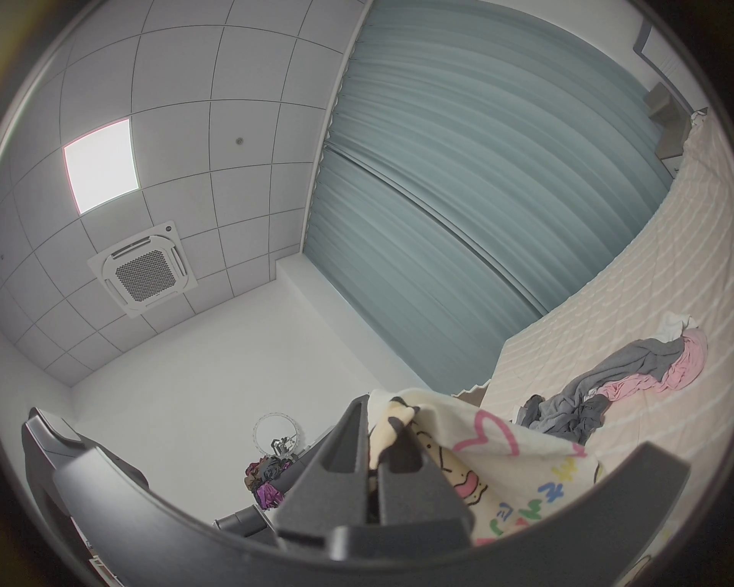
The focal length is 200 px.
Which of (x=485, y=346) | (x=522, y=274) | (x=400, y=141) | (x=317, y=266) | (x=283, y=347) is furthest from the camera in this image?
(x=317, y=266)

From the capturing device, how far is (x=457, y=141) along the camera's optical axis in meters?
1.05

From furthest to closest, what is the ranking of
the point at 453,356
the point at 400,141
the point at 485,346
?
1. the point at 453,356
2. the point at 485,346
3. the point at 400,141

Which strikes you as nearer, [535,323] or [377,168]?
[535,323]

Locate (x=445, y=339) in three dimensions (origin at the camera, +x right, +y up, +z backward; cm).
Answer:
(77.4, -44.5, -182.0)

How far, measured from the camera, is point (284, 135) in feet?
4.92

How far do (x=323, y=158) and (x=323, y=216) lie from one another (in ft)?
2.26

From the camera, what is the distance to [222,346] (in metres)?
2.08

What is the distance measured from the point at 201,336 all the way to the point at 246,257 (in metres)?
1.18

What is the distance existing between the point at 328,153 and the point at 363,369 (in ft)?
8.02

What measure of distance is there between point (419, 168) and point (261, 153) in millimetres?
1443

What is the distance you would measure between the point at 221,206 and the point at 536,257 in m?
2.64

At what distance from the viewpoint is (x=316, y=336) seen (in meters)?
2.60

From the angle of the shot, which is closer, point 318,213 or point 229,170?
point 229,170

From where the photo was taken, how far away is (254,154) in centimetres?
144.3

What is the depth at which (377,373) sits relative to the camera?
7.138 feet

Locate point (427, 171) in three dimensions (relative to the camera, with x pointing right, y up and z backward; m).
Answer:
(0.454, 0.904, -1.298)

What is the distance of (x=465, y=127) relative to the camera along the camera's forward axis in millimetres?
975

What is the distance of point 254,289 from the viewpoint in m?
2.72

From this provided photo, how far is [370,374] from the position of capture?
215.3 cm

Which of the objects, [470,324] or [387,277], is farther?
[387,277]

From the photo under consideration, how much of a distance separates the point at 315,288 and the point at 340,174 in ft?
4.83

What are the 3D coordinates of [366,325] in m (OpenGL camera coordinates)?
(0.001, -0.412, -2.526)
